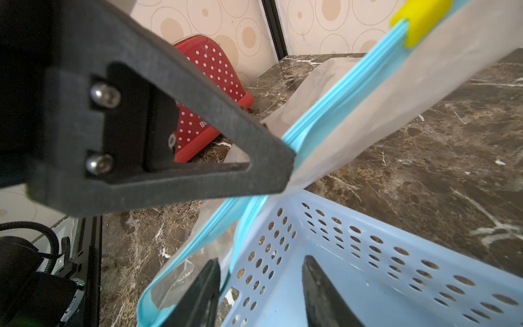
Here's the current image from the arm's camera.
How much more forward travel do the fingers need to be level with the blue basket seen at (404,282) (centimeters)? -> 2.9cm.
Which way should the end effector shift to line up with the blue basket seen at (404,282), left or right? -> Right.
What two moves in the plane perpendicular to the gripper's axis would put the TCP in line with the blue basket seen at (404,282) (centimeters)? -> Right by 11.4cm, then down by 5.7cm.
